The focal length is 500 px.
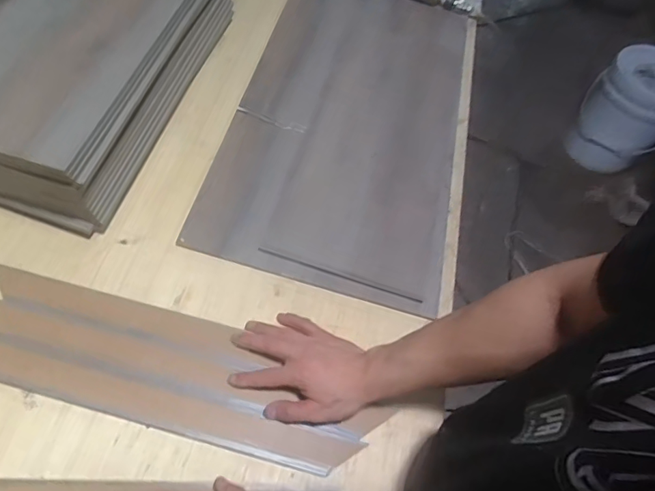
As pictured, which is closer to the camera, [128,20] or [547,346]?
[547,346]

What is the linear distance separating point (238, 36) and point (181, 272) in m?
0.49

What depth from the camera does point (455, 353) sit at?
51.3 centimetres

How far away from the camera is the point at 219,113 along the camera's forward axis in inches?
32.69

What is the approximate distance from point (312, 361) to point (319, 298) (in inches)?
4.79

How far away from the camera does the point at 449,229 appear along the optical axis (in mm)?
785

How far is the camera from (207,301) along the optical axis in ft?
2.16

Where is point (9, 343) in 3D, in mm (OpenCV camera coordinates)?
(-385, 120, 571)

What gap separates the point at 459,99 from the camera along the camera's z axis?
94.3 cm

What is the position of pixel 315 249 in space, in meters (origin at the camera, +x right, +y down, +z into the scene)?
(-0.019, 0.005, 0.718)

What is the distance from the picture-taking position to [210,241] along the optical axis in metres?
0.69

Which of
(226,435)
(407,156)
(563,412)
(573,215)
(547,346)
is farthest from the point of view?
(573,215)

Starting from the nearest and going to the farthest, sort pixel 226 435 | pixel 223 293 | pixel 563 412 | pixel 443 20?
pixel 563 412 < pixel 226 435 < pixel 223 293 < pixel 443 20

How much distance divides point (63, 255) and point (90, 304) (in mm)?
98

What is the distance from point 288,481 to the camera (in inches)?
22.21

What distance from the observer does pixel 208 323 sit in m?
0.64

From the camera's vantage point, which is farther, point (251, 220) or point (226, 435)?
point (251, 220)

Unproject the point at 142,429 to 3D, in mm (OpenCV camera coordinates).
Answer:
(-212, 209, 562)

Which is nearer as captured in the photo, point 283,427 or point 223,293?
point 283,427

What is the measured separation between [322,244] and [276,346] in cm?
18.0

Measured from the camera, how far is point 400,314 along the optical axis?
2.270ft

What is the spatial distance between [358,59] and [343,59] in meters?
0.03

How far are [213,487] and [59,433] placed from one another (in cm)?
18.6
